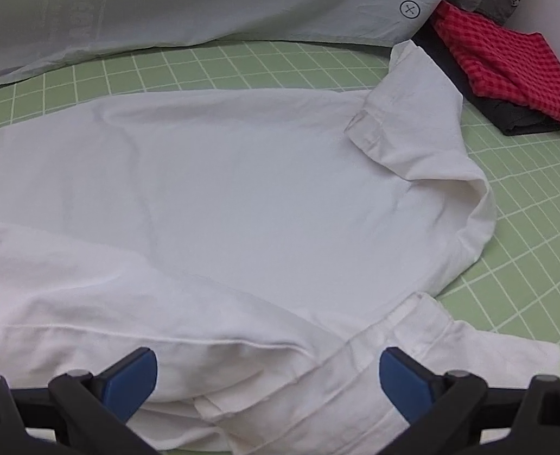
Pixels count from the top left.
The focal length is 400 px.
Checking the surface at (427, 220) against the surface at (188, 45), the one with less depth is the surface at (427, 220).
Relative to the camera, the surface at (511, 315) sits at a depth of 310 mm.
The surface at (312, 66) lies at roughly 501 mm from the camera.
